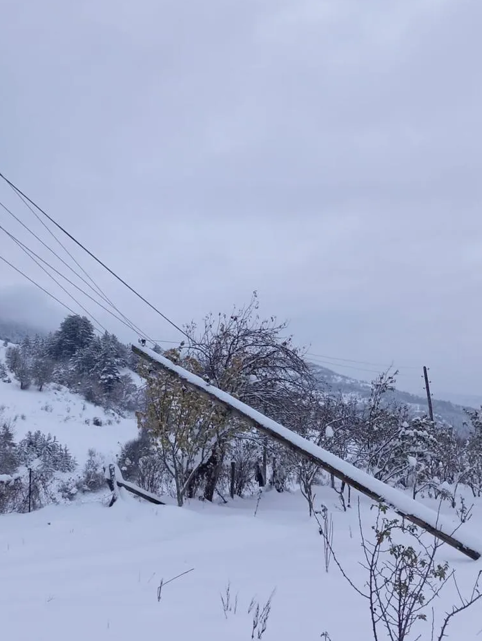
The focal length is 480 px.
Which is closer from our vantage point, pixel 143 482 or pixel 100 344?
pixel 143 482

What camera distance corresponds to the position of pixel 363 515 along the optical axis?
27.8 ft

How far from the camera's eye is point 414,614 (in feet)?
13.2

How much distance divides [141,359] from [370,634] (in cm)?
729

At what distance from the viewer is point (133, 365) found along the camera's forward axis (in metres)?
12.5

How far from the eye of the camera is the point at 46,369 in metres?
54.0

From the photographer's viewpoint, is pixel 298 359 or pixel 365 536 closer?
pixel 365 536

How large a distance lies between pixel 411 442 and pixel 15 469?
73.4 feet

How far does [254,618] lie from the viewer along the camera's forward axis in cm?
364

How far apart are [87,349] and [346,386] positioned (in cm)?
3678

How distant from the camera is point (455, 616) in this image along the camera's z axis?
13.3 ft

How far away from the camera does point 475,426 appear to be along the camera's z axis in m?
15.1

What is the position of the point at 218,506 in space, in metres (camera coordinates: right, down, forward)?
(-0.51, 3.96, 10.32)

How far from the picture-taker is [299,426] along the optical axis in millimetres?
12075

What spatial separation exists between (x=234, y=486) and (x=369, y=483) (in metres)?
7.18

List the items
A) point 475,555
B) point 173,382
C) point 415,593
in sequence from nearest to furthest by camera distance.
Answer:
point 415,593 → point 475,555 → point 173,382

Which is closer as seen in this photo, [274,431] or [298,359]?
[274,431]

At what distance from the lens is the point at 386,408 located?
572 inches

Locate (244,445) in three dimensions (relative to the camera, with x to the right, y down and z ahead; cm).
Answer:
(5, 302, 1173)

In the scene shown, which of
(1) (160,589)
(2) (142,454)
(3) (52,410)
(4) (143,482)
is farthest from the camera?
(3) (52,410)

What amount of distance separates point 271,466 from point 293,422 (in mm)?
2037

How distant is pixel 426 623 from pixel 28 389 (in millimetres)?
55623

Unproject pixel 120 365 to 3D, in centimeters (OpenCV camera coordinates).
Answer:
(-1514, 574, 5938)
